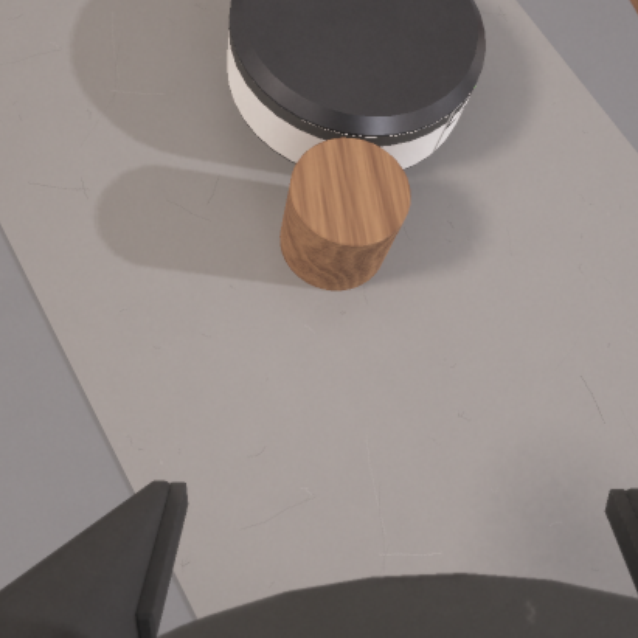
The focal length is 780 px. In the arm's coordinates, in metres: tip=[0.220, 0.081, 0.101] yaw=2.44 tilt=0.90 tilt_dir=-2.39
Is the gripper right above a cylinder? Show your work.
Cylinder: pixel (342, 213)
Going straight down, the gripper lands at: (312, 541)
Gap right in the image ~ 0.001 m
Gap up in the image ~ 0.086 m
Image right, in the arm's axes = (cos(yaw), sin(yaw)) = (cos(2.44), sin(2.44)) = (-0.764, 0.645)
Image up, in the arm's axes = (-sin(yaw), cos(yaw)) = (-0.645, -0.764)
Move = gap right * image right + gap up * image up = 0.001 * (-0.764, 0.645) + 0.086 * (-0.645, -0.764) = (-0.056, -0.065) m
Target = tip + move = (0.220, 0.081) + (-0.056, -0.065) = (0.164, 0.016) m
Distance to move = sqrt((-0.056)**2 + (-0.065)**2) = 0.086 m
Lined up (within 0.02 m)? 0.086 >= 0.02, so no
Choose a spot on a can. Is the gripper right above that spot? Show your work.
Can: pixel (353, 44)
Going straight down, the gripper lands at: (312, 541)
Gap right in the image ~ 0.005 m
Gap up in the image ~ 0.147 m
Image right, in the arm's axes = (cos(yaw), sin(yaw)) = (cos(2.44), sin(2.44)) = (-0.764, 0.645)
Image up, in the arm's axes = (-sin(yaw), cos(yaw)) = (-0.645, -0.764)
Move = gap right * image right + gap up * image up = 0.005 * (-0.764, 0.645) + 0.147 * (-0.645, -0.764) = (-0.099, -0.109) m
Target = tip + move = (0.220, 0.081) + (-0.099, -0.109) = (0.121, -0.028) m
Distance to move = sqrt((-0.099)**2 + (-0.109)**2) = 0.147 m
Lined up (within 0.02 m)? 0.147 >= 0.02, so no
